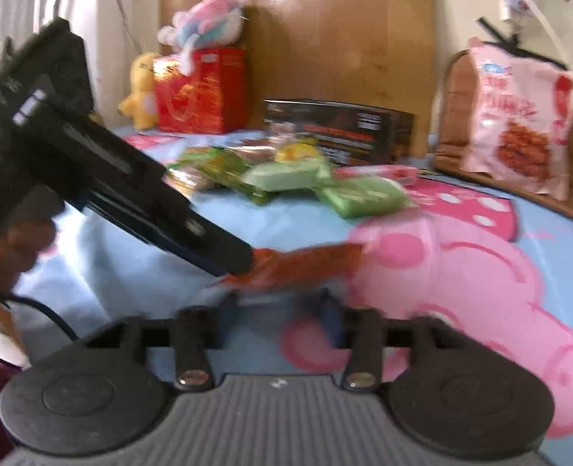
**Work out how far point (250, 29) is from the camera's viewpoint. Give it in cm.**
~51.5 centimetres

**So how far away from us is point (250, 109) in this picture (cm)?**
~60.9 centimetres

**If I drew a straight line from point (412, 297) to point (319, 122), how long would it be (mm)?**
~259 millimetres

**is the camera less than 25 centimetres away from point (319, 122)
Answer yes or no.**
no

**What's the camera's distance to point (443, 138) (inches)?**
~17.6 inches

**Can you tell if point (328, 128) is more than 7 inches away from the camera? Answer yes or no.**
yes

